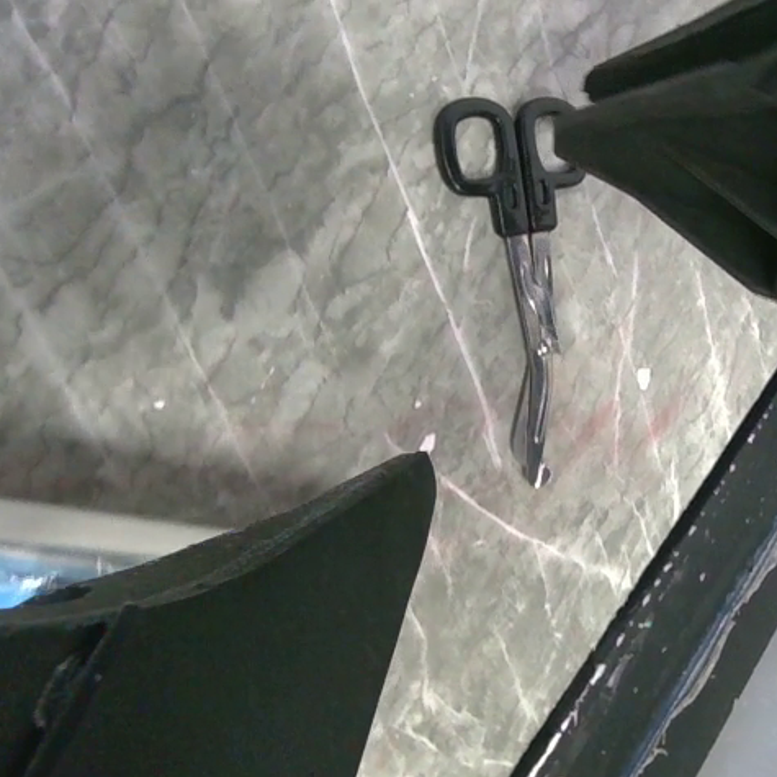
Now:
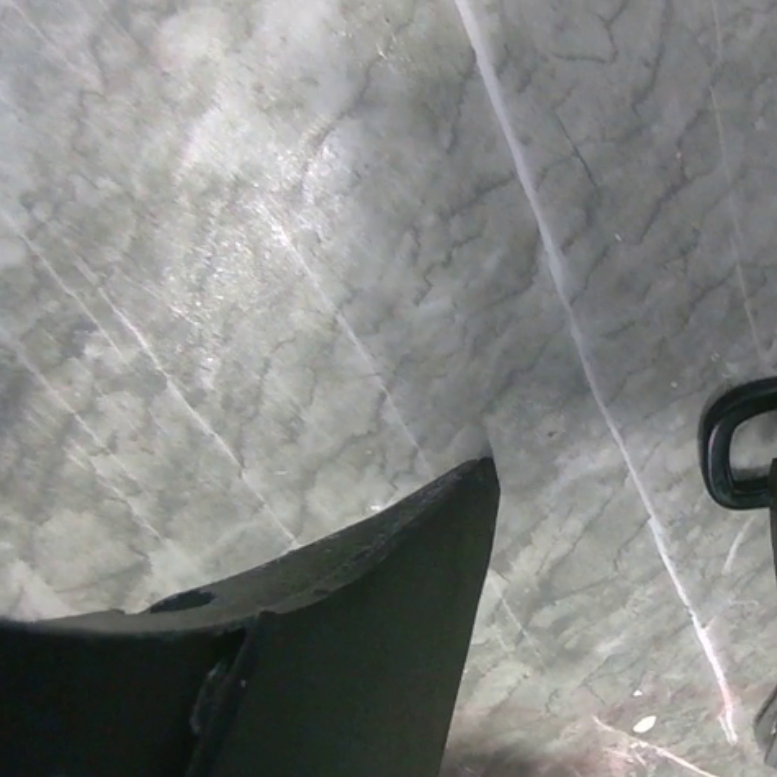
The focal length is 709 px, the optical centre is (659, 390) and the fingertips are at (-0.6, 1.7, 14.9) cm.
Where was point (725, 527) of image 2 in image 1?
[459, 224]
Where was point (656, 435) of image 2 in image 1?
[404, 135]
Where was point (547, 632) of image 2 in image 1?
[340, 325]
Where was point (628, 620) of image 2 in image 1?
[403, 315]
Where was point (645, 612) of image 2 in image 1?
[414, 307]
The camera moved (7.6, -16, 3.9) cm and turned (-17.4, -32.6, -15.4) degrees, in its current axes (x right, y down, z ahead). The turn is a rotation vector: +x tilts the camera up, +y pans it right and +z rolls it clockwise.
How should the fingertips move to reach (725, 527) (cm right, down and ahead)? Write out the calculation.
Same point in image 1: (459, 224)
Lens distortion: small
Without the rotation = (459, 224) rotated by (17.4, 32.6, 15.4) degrees = (969, -37)
Disparity in y = -37 - 527 = -564 px
Pixels from centre = -37 - 390 = -427 px
Depth = (focal length × move down - pixels from centre × move ahead) / disparity = (709 × (-16) - (-427) × 3.9) / (-564) = (-11344 - (-1665.3)) / (-564) = -9678.7 / (-564) = 17.2 cm
Right of the camera = (x - centre x) × depth / focal length = (725 - 659) × 17.2 / 709 = 1.6 cm
Down from the camera = (y - centre y) × depth / focal length = (527 - 390) × 17.2 / 709 = 3.3 cm
Offset = (right, down, depth) - fingertips = (1.6, 3.3, 17.2) - (-0.6, 1.7, 14.9) = (2.2, 1.6, 2.3) cm
Between the fingers? no
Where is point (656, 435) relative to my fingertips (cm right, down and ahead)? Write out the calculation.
Same point in image 1: (404, 135)
Lens distortion: small
Without the rotation = (404, 135) rotated by (17.4, 32.6, 15.4) degrees = (936, -159)
Disparity in y = -159 - 435 = -594 px
Pixels from centre = -159 - 390 = -549 px
Depth = (focal length × move down - pixels from centre × move ahead) / disparity = (709 × (-16) - (-549) × 3.9) / (-594) = (-11344 - (-2141.1)) / (-594) = -9202.9 / (-594) = 15.5 cm
Right of the camera = (x - centre x) × depth / focal length = (656 - 659) × 15.5 / 709 = -0.1 cm
Down from the camera = (y - centre y) × depth / focal length = (435 - 390) × 15.5 / 709 = 1.0 cm
Offset = (right, down, depth) - fingertips = (-0.1, 1.0, 15.5) - (-0.6, 1.7, 14.9) = (0.5, -0.7, 0.6) cm
Between the fingers? maybe
